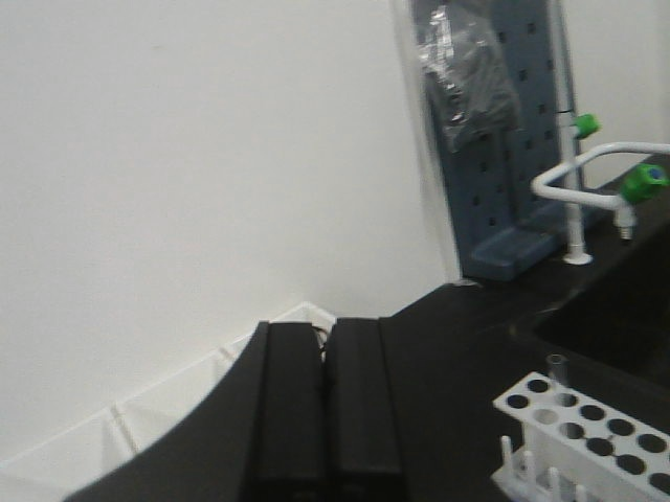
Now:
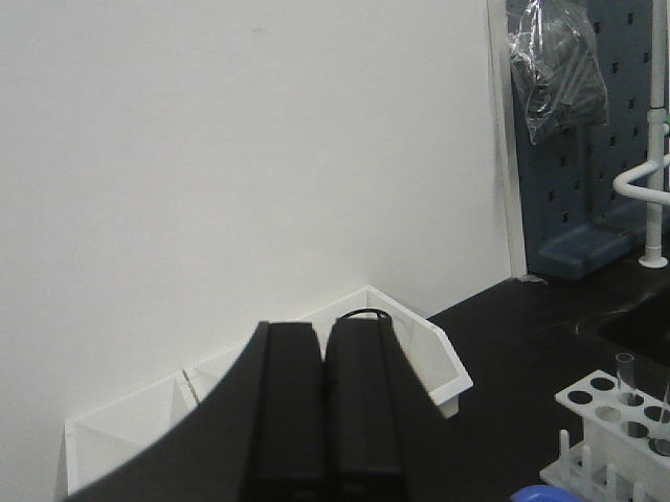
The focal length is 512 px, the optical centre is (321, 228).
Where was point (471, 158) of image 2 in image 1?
[396, 170]
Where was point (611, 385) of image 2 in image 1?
[546, 386]
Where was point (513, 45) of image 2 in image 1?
[423, 57]
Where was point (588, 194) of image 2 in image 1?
[511, 196]
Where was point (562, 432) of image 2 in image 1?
[503, 438]
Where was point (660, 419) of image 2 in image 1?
[595, 418]
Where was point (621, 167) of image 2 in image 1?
[538, 170]
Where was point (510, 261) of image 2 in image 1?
[444, 267]
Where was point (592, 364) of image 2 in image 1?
[528, 364]
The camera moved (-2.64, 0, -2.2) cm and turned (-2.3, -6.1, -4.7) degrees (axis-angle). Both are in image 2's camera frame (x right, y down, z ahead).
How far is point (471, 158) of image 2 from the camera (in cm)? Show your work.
Match in image 1: (396, 170)
Lens distortion: small
With the camera's turn undone = (396, 170) rotated by (2.3, 6.1, 4.7) degrees = (459, 156)
Disparity in x = 459 − 471 = -12 px
Pixels from centre = 459 − 321 = 138 px
Depth = (focal length × move right − pixels from centre × move ahead) / disparity = (512 × (-2.64) − 138 × (-2.2)) / (-12) = (-1351.68 − (-303.6)) / (-12) = -1048.08 / (-12) = 87.3 cm
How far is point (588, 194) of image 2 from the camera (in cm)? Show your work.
Match in image 1: (511, 196)
Lens distortion: small
With the camera's turn undone = (511, 196) rotated by (2.3, 6.1, 4.7) degrees = (579, 192)
Disparity in x = 579 − 588 = -9 px, too small to triangulate
Estimated depth ≈ 100.4 cm
